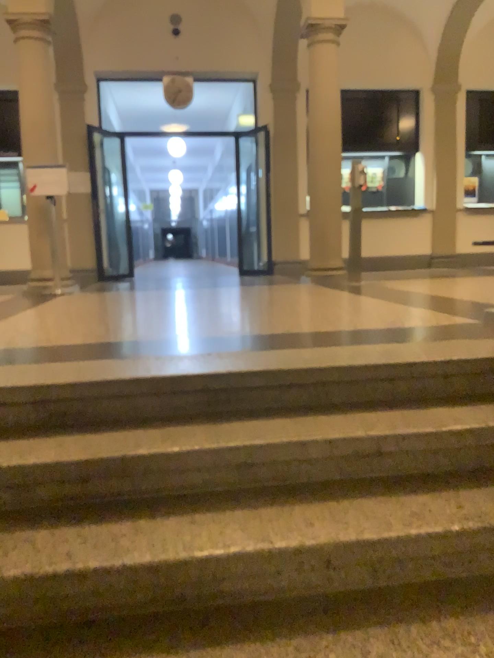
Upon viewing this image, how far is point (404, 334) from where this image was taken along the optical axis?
2463 millimetres

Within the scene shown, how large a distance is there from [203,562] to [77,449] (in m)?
0.54

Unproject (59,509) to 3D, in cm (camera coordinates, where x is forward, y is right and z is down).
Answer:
(159, -54, 54)

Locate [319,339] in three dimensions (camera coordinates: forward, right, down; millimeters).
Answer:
(2398, 316, 76)

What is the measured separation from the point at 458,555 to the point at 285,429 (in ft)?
1.94

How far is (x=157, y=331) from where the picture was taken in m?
2.80

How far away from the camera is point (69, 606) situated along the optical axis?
1.34 metres

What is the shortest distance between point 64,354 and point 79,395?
0.44 metres

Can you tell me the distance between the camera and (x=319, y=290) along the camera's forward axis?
14.6 ft

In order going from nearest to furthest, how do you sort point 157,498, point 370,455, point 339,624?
point 339,624, point 157,498, point 370,455

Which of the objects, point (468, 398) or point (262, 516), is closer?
point (262, 516)

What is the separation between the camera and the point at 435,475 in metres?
1.72

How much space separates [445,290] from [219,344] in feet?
7.42

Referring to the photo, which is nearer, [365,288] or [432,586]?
[432,586]

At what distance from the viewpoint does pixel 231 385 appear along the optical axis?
2.00 meters

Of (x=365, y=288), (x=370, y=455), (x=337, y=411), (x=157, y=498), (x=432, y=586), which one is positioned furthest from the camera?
(x=365, y=288)

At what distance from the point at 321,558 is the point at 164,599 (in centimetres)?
40

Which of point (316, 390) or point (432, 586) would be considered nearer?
point (432, 586)

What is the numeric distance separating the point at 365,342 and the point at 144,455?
3.56 ft

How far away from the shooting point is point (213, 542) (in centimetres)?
139

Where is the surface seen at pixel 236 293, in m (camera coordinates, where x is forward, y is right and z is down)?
(4.48, -0.07, -0.23)

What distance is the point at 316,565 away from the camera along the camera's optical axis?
4.66 feet

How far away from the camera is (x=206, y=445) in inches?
66.1
